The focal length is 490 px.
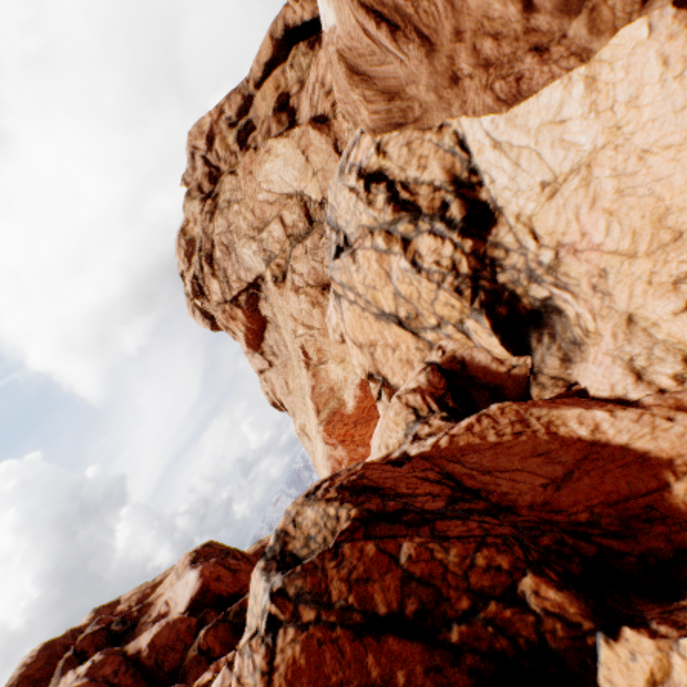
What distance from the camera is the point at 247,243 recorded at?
31.7 m

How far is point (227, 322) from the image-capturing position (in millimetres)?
35606

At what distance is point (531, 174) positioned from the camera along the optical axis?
12331mm

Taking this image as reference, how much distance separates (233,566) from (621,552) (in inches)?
2053

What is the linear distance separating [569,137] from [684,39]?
2644 mm

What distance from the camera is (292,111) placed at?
32025 millimetres

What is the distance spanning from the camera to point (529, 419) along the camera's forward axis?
10.3 metres

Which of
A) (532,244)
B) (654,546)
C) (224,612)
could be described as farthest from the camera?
(224,612)

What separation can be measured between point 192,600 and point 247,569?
785cm

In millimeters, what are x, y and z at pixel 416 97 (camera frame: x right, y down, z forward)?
(2000, -6811, 14204)

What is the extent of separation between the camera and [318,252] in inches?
1079

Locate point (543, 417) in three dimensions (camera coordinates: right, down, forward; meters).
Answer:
(4.08, 1.55, 10.11)

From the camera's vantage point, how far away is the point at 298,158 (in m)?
28.7

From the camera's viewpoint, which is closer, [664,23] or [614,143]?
[664,23]

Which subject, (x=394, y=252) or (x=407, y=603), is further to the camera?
(x=394, y=252)

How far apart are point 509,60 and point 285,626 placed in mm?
12502

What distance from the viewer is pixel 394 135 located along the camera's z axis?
50.5 ft

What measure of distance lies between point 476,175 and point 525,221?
7.09ft

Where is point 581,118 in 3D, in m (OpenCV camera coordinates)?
(5.18, -4.86, 11.20)

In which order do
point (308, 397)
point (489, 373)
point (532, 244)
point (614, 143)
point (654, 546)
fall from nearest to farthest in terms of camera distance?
1. point (654, 546)
2. point (614, 143)
3. point (532, 244)
4. point (489, 373)
5. point (308, 397)

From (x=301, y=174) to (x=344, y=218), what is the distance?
41.0ft

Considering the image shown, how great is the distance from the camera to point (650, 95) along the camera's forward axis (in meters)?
9.61

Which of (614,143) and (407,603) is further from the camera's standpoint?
(614,143)
